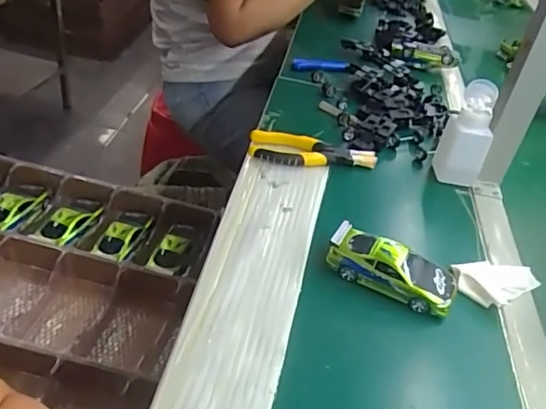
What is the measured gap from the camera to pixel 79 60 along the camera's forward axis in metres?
2.384

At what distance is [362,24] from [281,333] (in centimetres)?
88.4

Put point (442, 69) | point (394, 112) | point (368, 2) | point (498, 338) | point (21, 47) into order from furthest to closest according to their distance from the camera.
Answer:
1. point (21, 47)
2. point (368, 2)
3. point (442, 69)
4. point (394, 112)
5. point (498, 338)

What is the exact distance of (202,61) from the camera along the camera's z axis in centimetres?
120.1

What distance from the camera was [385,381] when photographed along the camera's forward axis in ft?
1.441

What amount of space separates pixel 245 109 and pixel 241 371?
2.441 ft

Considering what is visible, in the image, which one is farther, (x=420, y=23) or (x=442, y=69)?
(x=420, y=23)

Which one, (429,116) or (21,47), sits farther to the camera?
(21,47)

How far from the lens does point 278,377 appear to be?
1.424 ft

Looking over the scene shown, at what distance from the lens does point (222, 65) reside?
119.7 cm

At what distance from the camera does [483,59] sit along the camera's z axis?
122.1cm

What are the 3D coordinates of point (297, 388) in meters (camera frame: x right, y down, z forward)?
(0.020, 0.149, 0.427)

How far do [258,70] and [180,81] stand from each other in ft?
0.606

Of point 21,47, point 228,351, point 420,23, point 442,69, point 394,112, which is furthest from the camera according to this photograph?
point 21,47

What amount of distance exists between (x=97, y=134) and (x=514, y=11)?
1.535 m

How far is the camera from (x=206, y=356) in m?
0.441

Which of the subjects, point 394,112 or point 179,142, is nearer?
point 394,112

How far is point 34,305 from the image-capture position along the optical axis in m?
0.686

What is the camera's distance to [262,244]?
0.553m

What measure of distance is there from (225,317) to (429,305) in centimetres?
19.2

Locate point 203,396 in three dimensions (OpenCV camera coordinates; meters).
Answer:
(-0.053, 0.148, 0.412)

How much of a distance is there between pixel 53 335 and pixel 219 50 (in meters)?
0.743

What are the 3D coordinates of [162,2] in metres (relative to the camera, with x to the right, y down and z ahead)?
(-0.238, -0.436, 1.171)
